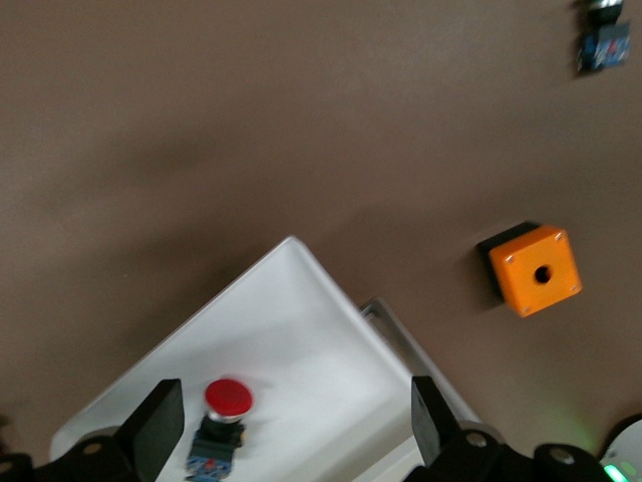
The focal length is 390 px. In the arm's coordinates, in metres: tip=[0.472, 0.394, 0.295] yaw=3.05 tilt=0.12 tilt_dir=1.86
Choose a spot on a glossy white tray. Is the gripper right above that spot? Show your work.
Glossy white tray: pixel (290, 332)
Where the gripper would land: (298, 276)
Gap right in the picture ≈ -0.009 m
Gap up in the picture ≈ -0.049 m
Picture right, in the arm's axes = (cos(yaw), sin(yaw)) = (cos(3.05), sin(3.05)) = (-0.996, 0.091)
Picture up, in the arm's axes = (-sin(yaw), cos(yaw)) = (-0.091, -0.996)
Move = gap right × picture right + gap up × picture up = -0.009 × (-0.996, 0.091) + (-0.049) × (-0.091, -0.996) = (0.013, 0.048) m
Target = tip + move = (0.472, 0.394) + (0.013, 0.048) = (0.485, 0.442) m
Length of the move = √(0.013² + 0.048²) = 0.050 m
Lined up (within 0.02 m)? 0.050 ≥ 0.02, so no
